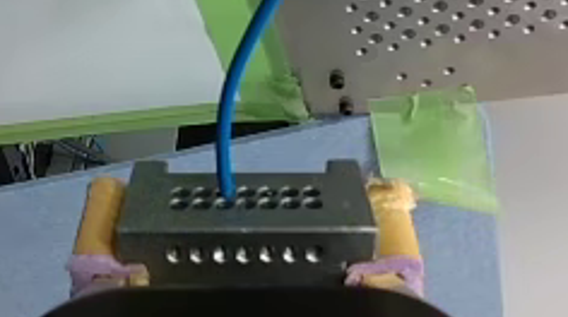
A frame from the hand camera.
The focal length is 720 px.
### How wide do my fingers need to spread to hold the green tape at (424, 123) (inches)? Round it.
Roughly 3 in.

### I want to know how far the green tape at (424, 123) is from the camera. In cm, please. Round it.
Roughly 50 cm.

